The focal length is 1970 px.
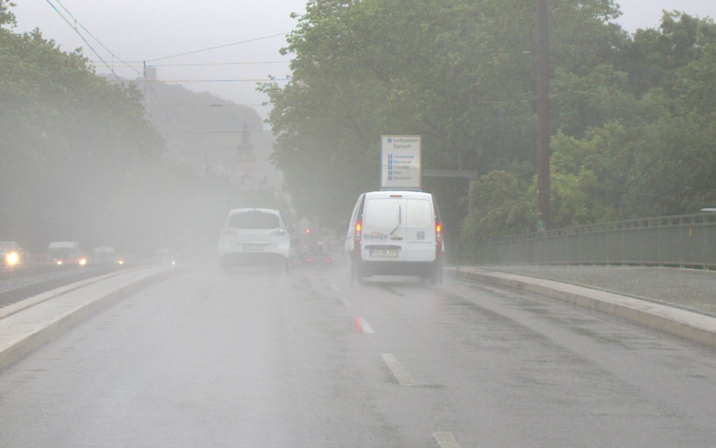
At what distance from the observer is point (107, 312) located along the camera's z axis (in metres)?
23.6

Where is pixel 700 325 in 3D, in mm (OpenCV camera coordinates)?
(3656, 1078, 21218)

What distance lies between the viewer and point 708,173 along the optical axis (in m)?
74.9

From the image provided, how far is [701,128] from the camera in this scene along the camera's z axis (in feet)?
253

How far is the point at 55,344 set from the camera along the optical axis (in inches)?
730

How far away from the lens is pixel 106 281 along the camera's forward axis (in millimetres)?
28981

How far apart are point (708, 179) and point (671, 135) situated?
5359mm

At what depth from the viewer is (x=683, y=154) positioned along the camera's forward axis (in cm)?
7657

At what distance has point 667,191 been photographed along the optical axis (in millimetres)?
75739

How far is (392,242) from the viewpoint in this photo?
119 feet

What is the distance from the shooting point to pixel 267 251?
48.0 metres

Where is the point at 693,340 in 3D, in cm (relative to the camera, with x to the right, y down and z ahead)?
(360, 125, 2134)

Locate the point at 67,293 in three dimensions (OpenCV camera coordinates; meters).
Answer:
(-3.92, 0.94, 26.54)
